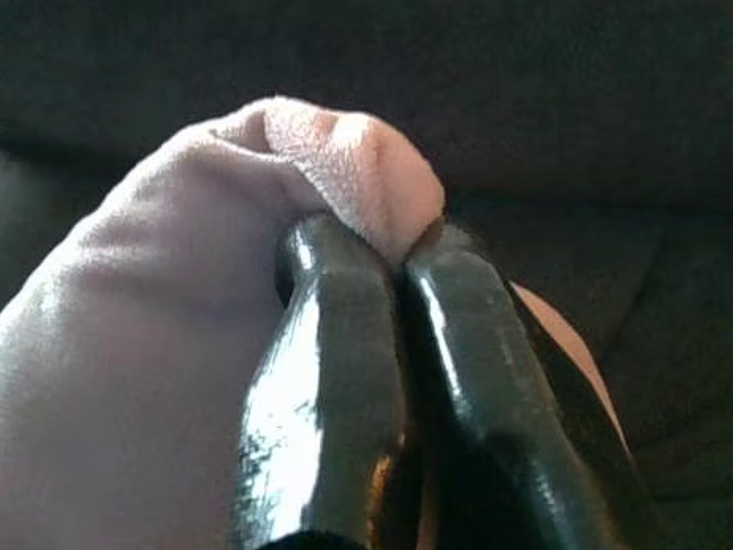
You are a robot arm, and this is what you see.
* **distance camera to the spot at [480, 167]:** 381 mm
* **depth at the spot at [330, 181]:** 92 mm
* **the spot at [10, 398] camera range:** 93 mm
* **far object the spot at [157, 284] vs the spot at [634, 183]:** the spot at [634, 183]
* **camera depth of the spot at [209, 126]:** 106 mm
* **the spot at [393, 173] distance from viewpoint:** 93 mm
